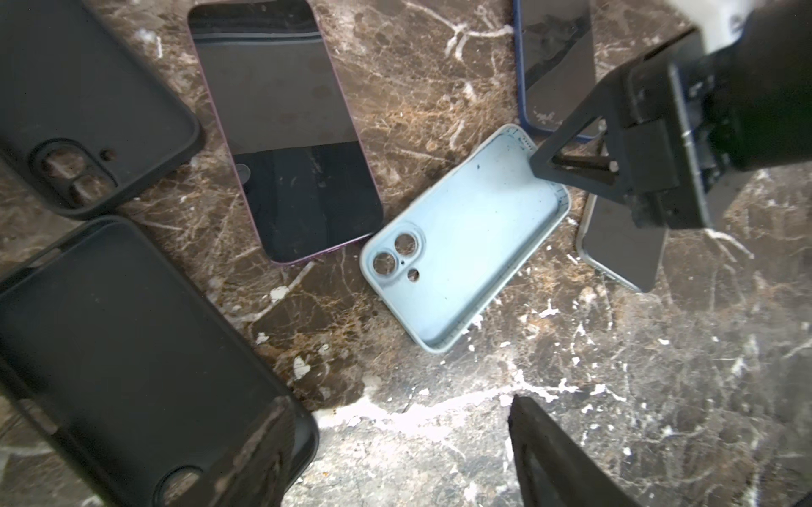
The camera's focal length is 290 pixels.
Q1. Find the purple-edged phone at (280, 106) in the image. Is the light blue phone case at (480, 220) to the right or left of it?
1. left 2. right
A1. 2

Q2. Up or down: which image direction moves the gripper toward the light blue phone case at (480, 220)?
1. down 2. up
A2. 2

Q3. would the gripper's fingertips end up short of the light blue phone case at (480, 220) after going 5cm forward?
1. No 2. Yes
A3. 2

